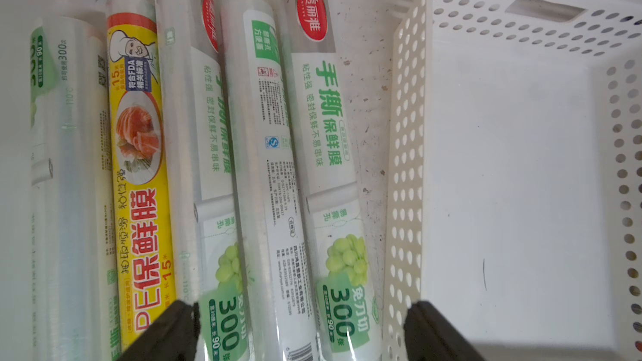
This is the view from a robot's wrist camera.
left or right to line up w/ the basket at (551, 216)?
right

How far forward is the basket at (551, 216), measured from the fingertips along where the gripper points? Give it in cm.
16.8

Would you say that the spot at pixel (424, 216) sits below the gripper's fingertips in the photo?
no

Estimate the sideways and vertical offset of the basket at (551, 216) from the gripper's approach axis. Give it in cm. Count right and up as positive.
[25.1, -9.8]

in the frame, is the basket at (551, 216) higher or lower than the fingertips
higher

